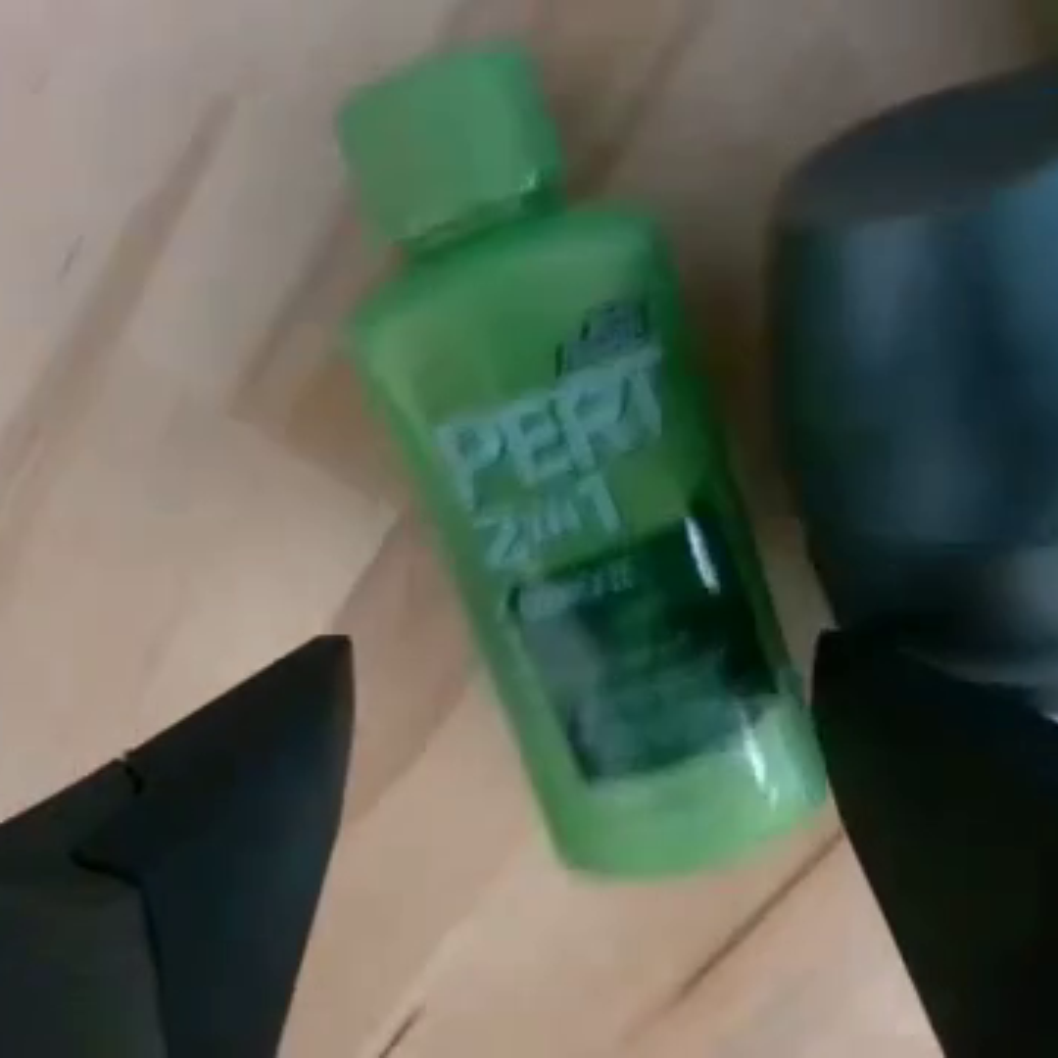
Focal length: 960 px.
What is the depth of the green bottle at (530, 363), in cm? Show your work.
True span ≈ 9.2 cm
Opposite edges: (429, 59), (698, 868)
Apparent span = √((698 - 429)² + (868 - 59)²) = 853 px
Depth = focal length · true span / apparent span = 960 · 9.2 / 853 = 10.4 cm
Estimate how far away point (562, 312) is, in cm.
9.6
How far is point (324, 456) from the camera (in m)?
0.12
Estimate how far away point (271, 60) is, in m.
0.11
